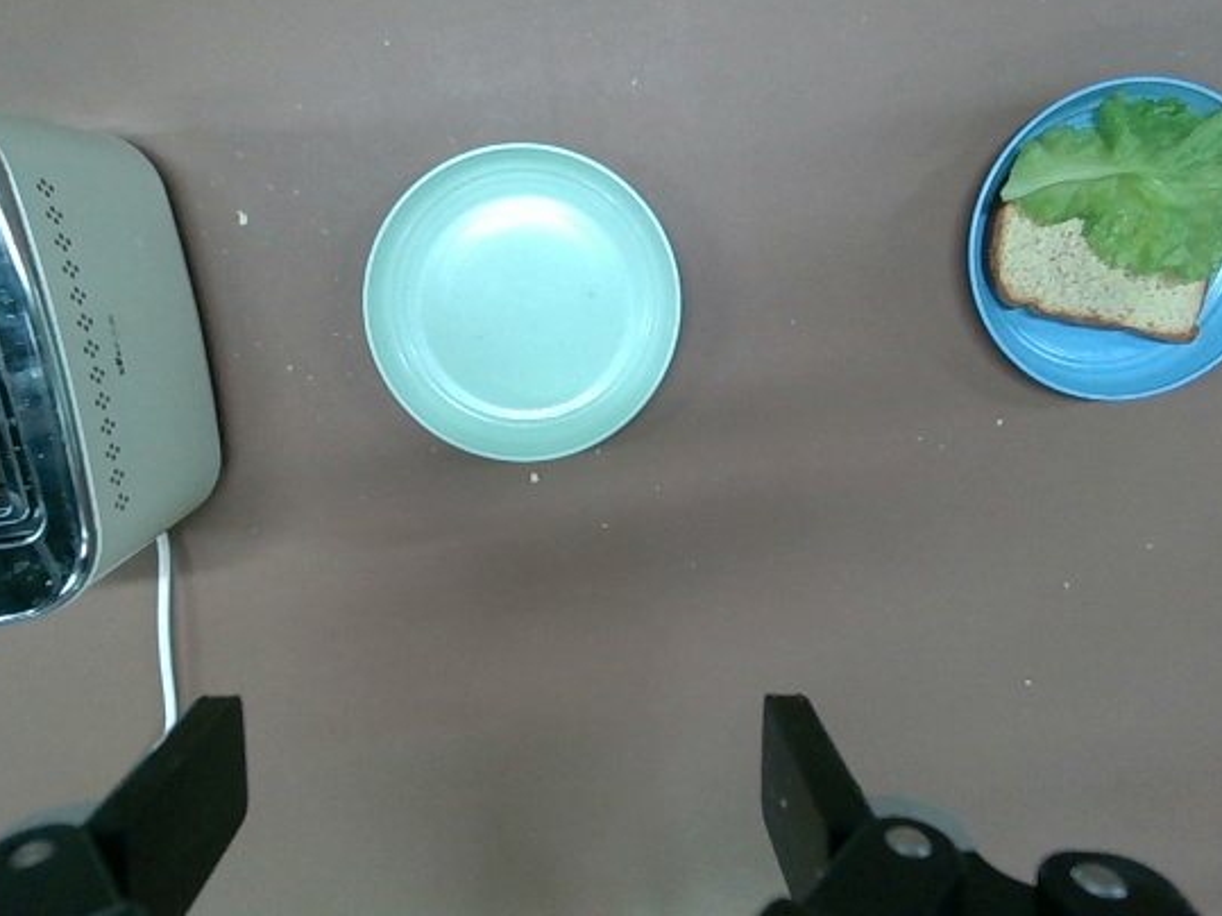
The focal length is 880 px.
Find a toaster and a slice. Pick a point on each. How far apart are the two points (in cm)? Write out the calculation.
Toaster: pixel (7, 264), depth: about 38.9 cm
Slice: pixel (1046, 270), depth: about 54.6 cm
Gap across the image: about 55.0 cm
Depth gap = 54.6 - 38.9 = 15.7 cm
Distance = sqrt(gap across the image^2 + depth gap^2) = sqrt(55.0^2 + 15.7^2) = 57.2 cm
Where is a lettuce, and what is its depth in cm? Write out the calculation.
Pixel: (1168, 184)
Edge pixels: (1136, 271), (1142, 101)
Span in pixels = sqrt((1142 - 1136)^2 + (271 - 101)^2) = 170 px
Real span: about 10.2 cm
Depth = focal length * real span / span in pixels = 880 * 10.2 / 170 = 52.8 cm
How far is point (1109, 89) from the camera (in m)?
0.534
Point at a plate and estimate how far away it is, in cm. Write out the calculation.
Pixel: (522, 282)
Edge pixels: (410, 190), (634, 414)
Span in pixels = sqrt((634 - 410)^2 + (414 - 190)^2) = 317 px
Real span: about 19.8 cm
Depth = focal length * real span / span in pixels = 880 * 19.8 / 317 = 55.0 cm
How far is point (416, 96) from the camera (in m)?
0.548
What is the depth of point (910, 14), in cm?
53.8
